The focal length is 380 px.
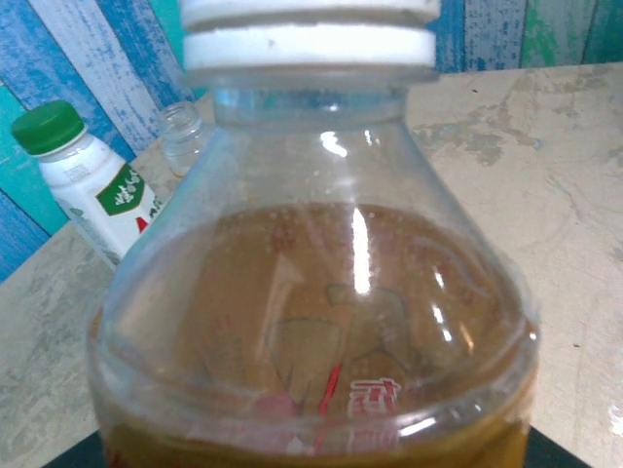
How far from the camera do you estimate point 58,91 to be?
0.532 metres

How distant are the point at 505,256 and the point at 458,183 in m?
0.114

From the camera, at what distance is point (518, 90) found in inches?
19.35

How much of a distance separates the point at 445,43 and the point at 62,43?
1.866ft

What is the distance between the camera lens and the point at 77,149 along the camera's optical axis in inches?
9.94

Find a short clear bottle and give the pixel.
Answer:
[183, 132]

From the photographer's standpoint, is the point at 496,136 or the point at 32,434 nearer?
the point at 32,434

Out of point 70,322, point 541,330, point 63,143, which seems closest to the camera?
point 63,143

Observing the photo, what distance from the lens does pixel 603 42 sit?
523mm

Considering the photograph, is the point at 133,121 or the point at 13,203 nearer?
the point at 13,203

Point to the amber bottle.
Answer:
(311,323)

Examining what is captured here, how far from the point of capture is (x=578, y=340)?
259 millimetres

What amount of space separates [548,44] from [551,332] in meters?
0.480

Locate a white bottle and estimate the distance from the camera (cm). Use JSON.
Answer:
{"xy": [98, 195], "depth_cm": 26.5}

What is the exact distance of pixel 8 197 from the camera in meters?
0.491

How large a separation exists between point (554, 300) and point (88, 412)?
1.258 feet

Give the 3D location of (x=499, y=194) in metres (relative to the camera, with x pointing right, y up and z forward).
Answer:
(0.183, 0.039, 0.372)

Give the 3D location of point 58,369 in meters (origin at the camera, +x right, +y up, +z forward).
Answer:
(-0.240, -0.127, 0.354)

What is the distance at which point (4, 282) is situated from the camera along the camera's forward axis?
18.70 inches

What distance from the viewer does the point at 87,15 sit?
55.7cm
